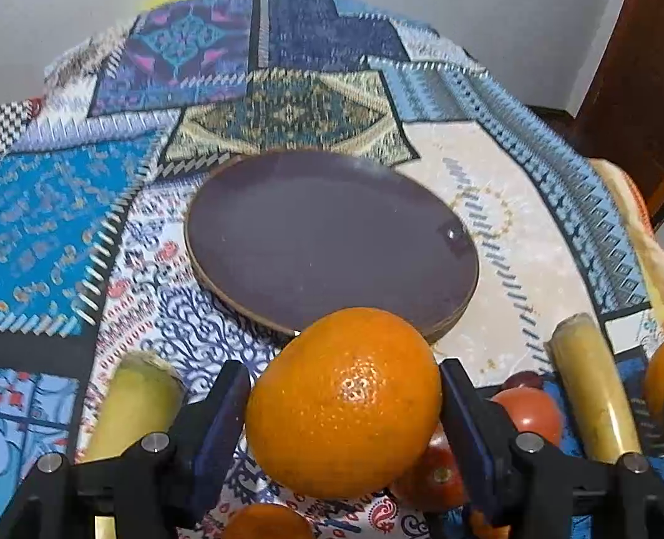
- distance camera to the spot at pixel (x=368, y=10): 54.4 centimetres.
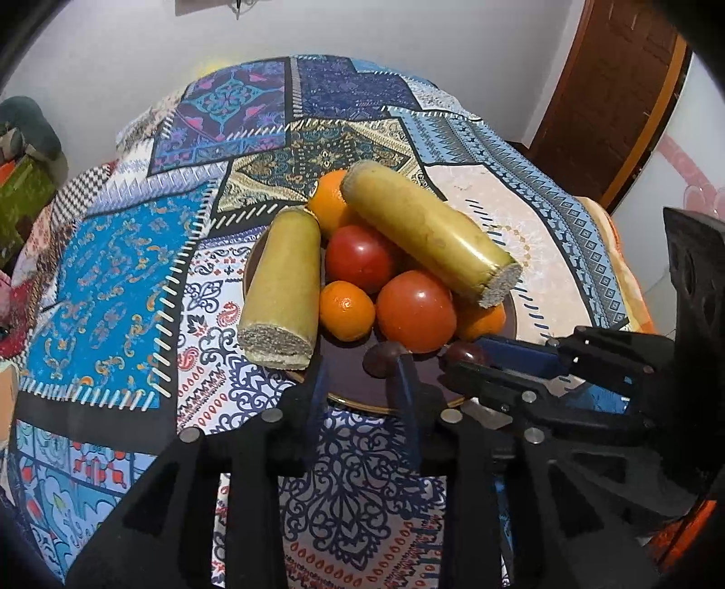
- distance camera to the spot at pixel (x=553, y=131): 144.1 centimetres.
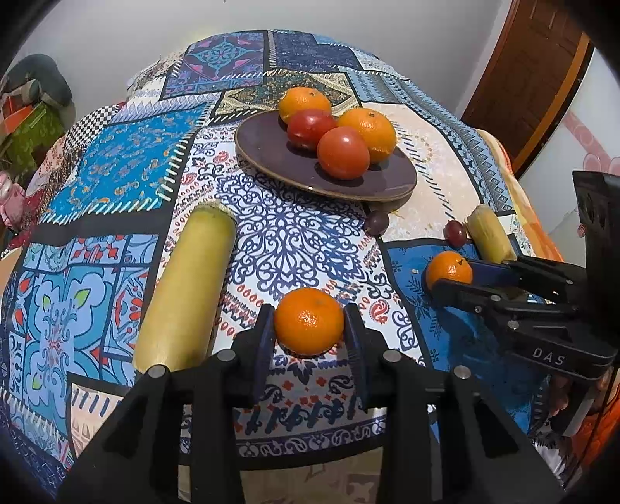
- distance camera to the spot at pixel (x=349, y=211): 19.7 centimetres.
